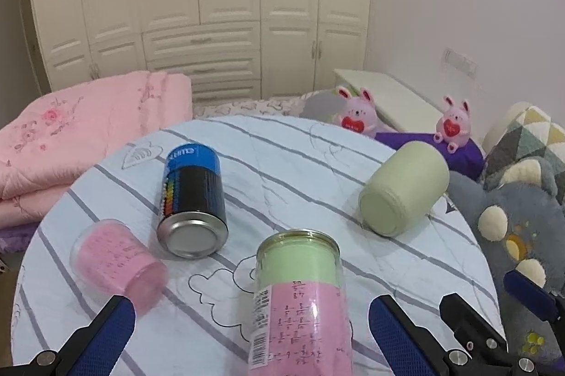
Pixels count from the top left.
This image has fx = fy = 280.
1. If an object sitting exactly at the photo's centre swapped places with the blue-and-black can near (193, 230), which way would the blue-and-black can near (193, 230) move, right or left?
right
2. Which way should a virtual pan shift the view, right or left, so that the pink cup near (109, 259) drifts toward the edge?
right
